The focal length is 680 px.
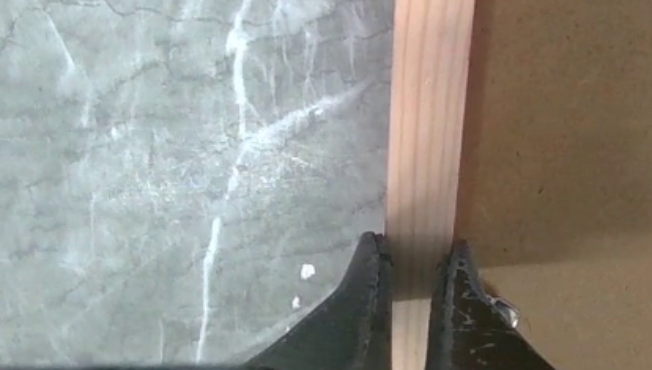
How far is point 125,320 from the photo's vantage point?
18.6 cm

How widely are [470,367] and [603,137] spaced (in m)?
0.078

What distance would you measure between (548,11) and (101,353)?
0.468ft

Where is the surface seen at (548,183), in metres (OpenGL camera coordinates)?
(0.049, 0.000, -0.143)

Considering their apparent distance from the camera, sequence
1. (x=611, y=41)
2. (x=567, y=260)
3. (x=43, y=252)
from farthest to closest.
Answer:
1. (x=43, y=252)
2. (x=567, y=260)
3. (x=611, y=41)

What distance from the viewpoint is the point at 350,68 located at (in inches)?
5.74

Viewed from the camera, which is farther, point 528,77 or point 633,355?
point 633,355

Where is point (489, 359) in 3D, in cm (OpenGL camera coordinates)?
(2.0, -2.1, -8.0)

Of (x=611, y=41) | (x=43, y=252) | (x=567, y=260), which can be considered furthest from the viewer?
(x=43, y=252)

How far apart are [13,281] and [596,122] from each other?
0.145 meters

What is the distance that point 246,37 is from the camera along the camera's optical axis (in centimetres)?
14.6

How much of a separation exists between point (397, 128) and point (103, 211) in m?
0.076

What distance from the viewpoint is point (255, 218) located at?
166 millimetres

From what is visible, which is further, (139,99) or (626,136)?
(139,99)

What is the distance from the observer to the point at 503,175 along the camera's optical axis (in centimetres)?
14.4

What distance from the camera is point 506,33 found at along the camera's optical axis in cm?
13.1

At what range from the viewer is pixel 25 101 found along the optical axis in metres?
0.160

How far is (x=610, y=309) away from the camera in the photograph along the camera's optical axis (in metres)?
0.155

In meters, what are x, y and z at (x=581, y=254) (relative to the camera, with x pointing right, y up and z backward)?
(0.059, -0.016, -0.149)

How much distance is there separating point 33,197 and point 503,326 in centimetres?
12.2

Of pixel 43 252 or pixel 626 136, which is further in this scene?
pixel 43 252

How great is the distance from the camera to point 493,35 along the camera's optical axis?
0.131 meters

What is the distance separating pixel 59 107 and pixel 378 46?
0.071 metres
